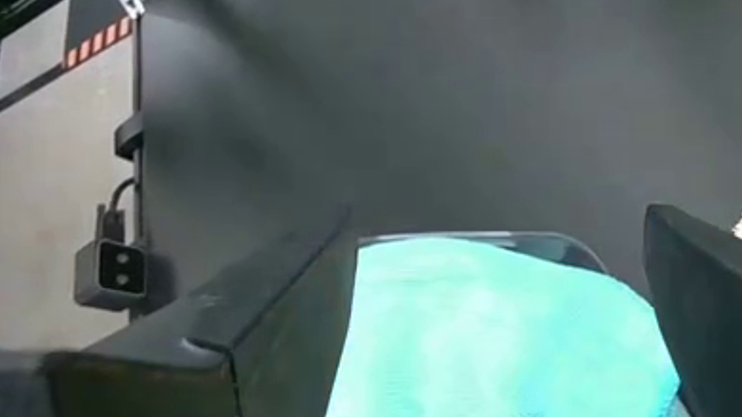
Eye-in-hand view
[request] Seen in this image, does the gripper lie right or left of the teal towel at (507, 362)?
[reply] left
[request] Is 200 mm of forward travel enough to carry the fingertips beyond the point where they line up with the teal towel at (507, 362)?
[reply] Yes
